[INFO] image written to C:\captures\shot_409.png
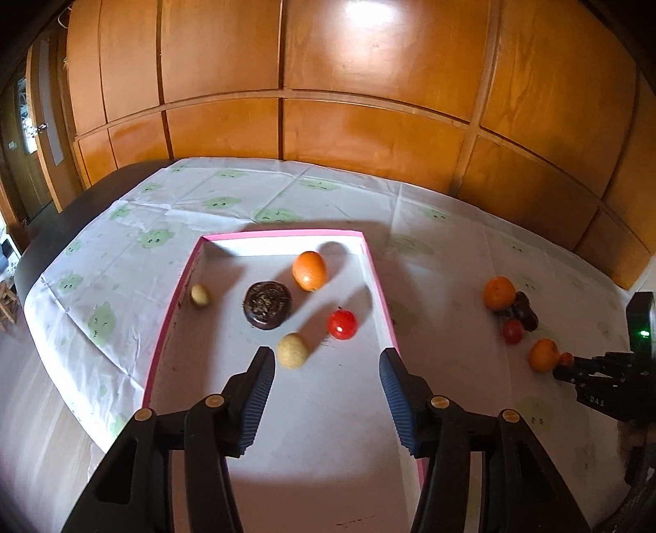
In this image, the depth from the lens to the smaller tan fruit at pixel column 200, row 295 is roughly 218 mm.
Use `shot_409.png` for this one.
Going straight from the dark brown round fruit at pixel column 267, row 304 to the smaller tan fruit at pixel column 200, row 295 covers 73 mm.
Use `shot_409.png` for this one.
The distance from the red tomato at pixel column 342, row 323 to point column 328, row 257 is 103 mm.
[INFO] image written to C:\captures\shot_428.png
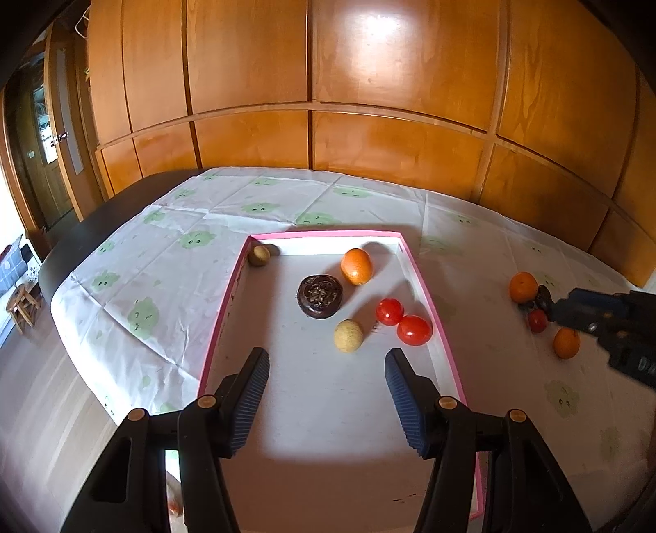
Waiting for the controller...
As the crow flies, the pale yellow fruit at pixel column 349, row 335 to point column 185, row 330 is 162 mm.
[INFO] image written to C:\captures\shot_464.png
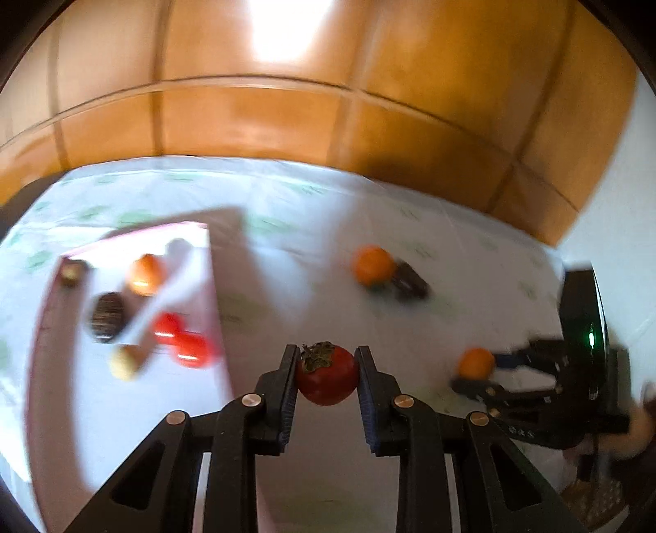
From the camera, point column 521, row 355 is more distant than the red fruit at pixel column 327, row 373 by 84 mm.
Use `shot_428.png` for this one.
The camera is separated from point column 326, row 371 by 197 mm.
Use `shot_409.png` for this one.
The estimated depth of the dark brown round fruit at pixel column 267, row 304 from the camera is 204 mm.
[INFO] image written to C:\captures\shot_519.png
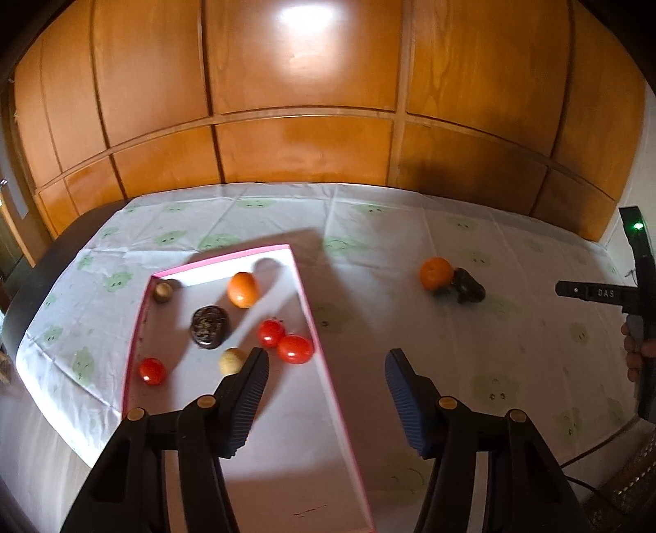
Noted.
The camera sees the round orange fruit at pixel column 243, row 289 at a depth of 246 mm.
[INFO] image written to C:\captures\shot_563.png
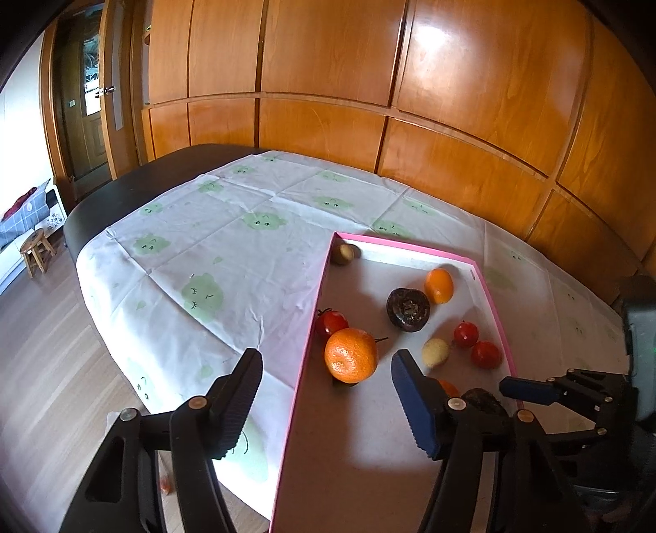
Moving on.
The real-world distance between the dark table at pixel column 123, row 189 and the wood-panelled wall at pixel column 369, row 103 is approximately 605 mm.
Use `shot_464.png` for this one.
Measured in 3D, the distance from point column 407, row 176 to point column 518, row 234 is 346 mm.
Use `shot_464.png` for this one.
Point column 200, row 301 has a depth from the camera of 201 mm.
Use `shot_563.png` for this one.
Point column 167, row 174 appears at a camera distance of 467 mm.
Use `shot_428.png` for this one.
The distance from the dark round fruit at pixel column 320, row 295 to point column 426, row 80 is 456 mm.
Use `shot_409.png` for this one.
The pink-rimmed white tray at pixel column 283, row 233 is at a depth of 270 mm.
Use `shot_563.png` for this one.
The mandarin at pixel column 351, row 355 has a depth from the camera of 168 mm.
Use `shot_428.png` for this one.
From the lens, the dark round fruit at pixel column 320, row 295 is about 224 mm away.
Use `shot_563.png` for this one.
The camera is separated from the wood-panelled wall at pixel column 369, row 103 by 445 mm.
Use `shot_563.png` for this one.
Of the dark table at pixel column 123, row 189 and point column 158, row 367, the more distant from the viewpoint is the dark table at pixel column 123, row 189.
